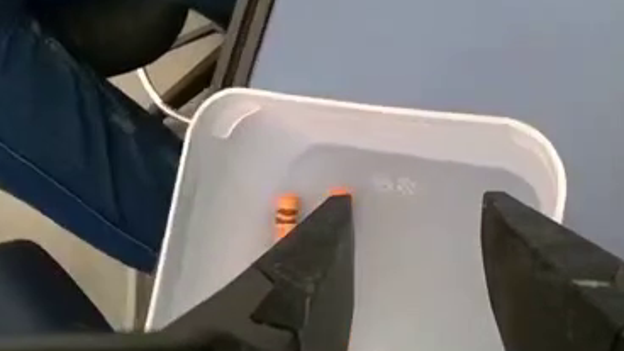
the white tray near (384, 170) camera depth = 231 mm
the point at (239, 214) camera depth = 227 mm
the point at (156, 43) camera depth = 631 mm
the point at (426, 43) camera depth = 232 mm
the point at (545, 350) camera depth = 76 mm
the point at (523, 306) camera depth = 83 mm
